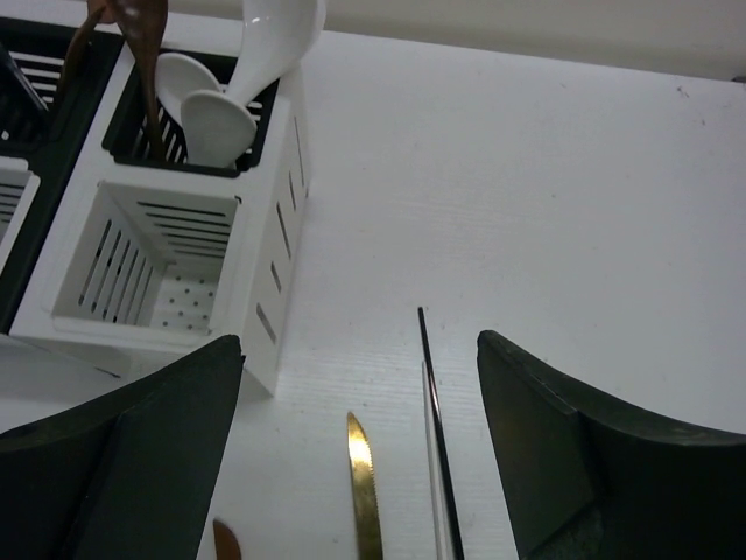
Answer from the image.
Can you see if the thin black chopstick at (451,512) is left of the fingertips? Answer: no
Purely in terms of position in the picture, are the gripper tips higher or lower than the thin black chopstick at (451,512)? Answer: higher
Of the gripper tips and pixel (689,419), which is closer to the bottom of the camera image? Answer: pixel (689,419)
